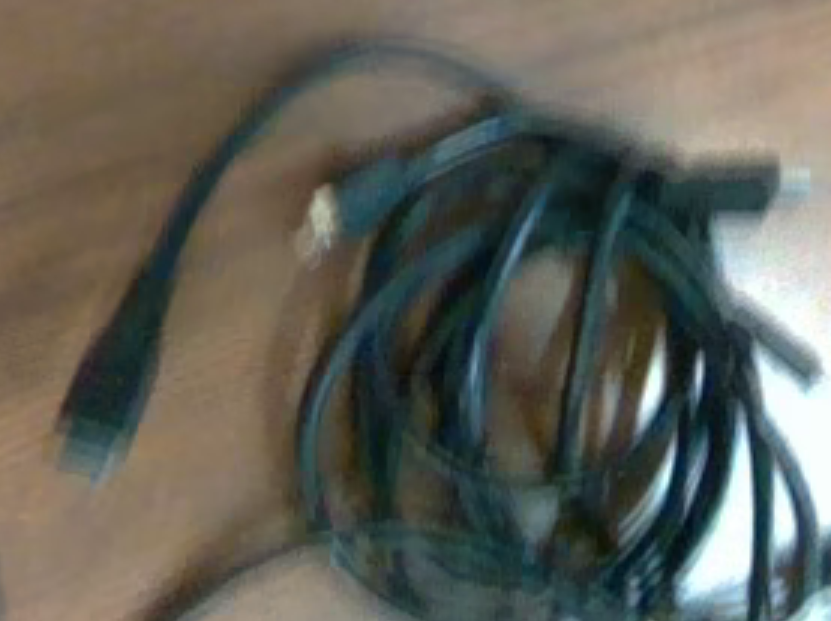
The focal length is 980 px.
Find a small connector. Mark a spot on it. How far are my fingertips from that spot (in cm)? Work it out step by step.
Where the fingertips would meet: at (418, 590), depth ≈ 9.5 cm
Small connector: at (103, 406), depth ≈ 20.3 cm
Ahead = object depth - fingertip depth = 20.3 - 9.5 = 10.8 cm
Right of the fingertips ≈ -6.7 cm
Down from the fingertips ≈ 0.0 cm
Distance = sqrt(ahead^2 + right^2 + down^2) = sqrt(10.8^2 + (-6.7)^2 + 0.0^2) = 12.7 cm
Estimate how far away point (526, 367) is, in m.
0.267
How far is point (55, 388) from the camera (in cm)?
21.6
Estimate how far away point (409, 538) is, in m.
0.245
